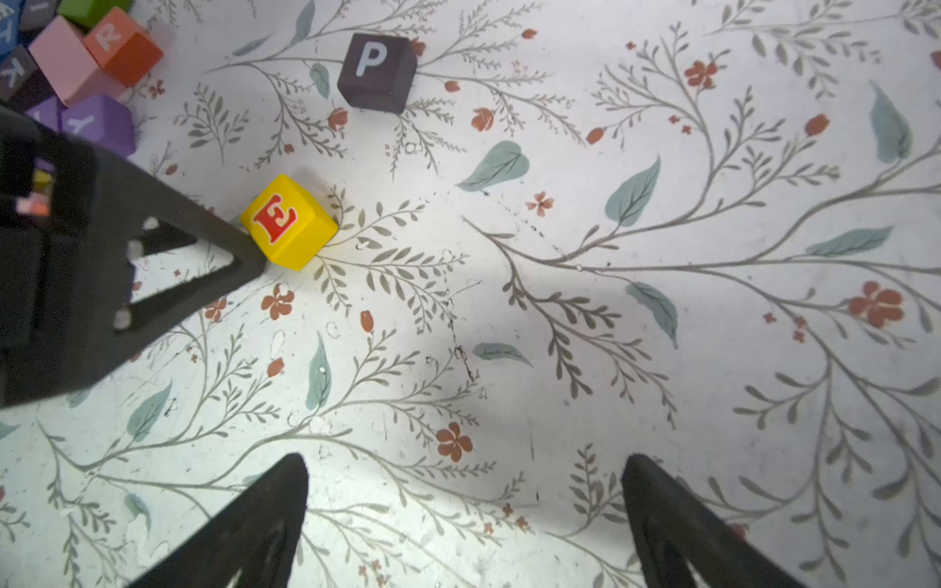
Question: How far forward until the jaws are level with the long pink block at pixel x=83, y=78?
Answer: 6.3 in

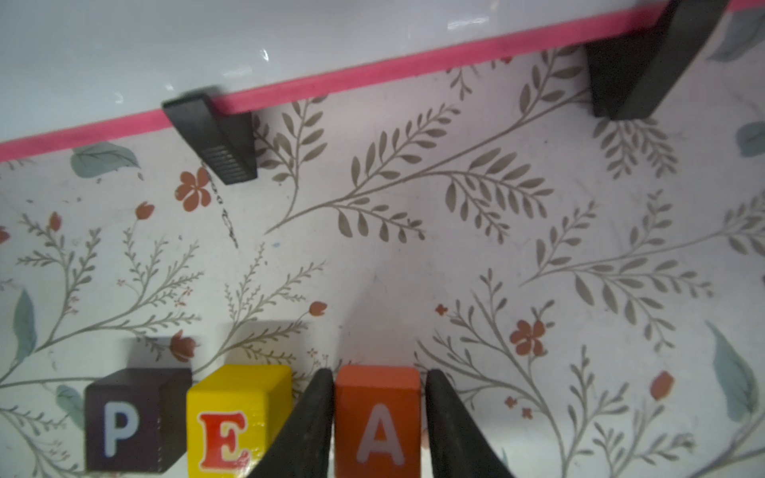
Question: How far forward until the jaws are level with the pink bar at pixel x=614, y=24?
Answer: 1.3 in

